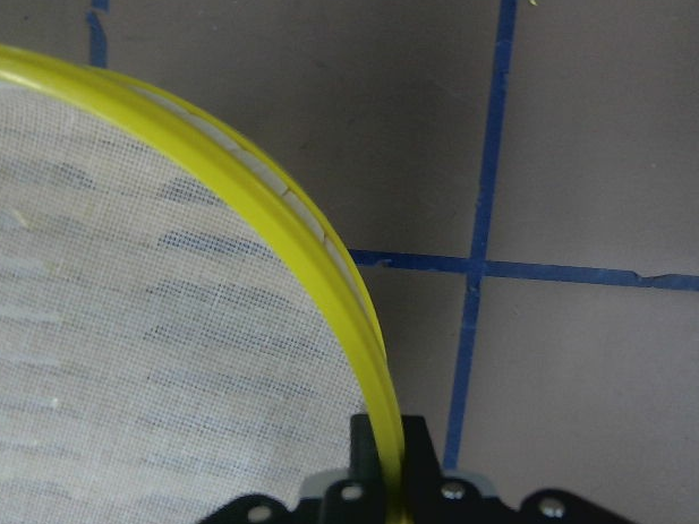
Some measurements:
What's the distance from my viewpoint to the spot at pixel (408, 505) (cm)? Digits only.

12.0

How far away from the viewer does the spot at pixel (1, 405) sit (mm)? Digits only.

170

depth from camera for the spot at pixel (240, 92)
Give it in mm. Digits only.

311

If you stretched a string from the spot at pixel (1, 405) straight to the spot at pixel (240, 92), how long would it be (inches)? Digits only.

8.3

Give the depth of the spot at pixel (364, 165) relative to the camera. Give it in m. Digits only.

0.320

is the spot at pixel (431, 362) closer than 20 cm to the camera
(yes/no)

no

